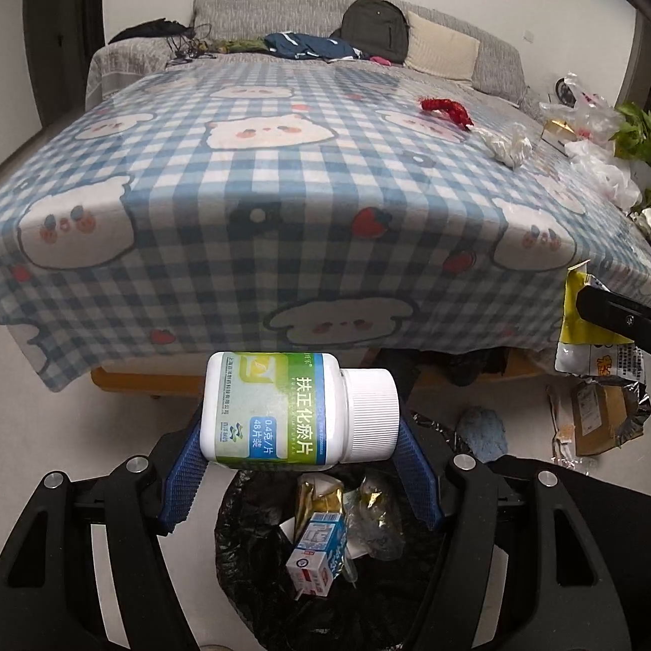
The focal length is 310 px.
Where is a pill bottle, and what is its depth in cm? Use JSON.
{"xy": [272, 410], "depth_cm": 9.5}
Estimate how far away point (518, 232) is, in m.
0.176
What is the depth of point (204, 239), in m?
0.172
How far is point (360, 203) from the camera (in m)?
0.163
